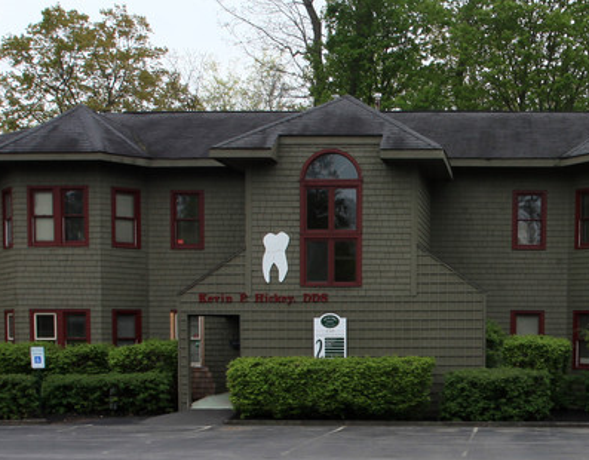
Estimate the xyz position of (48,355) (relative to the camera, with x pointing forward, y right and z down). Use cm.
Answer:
(1918, -612, 315)

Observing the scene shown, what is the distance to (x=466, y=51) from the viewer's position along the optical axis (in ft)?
100

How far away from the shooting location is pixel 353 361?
1649cm

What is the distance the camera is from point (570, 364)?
1943 centimetres

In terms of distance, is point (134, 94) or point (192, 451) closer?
point (192, 451)

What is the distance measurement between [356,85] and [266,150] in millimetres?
16823

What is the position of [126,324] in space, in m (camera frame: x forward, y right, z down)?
(20.93, -4.57, 2.60)

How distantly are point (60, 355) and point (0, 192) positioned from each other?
17.6 feet

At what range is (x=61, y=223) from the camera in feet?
66.8

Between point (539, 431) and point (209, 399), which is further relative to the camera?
point (209, 399)

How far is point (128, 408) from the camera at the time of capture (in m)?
18.4

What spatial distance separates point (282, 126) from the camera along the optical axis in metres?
18.2

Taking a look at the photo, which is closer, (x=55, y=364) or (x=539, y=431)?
(x=539, y=431)

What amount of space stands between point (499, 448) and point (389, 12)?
79.4 ft

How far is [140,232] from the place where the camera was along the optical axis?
21170 millimetres

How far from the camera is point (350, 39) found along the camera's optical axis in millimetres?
32619

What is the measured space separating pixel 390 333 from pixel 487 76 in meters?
16.7

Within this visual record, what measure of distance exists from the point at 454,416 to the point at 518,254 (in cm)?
572

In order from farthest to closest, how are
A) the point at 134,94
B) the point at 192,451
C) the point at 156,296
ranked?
1. the point at 134,94
2. the point at 156,296
3. the point at 192,451

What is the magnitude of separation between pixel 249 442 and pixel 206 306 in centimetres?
482

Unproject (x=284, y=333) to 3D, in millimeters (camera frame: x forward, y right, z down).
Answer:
(17806, -233, 2460)

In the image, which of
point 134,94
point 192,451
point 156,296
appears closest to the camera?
point 192,451

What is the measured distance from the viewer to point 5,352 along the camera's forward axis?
19.5 meters
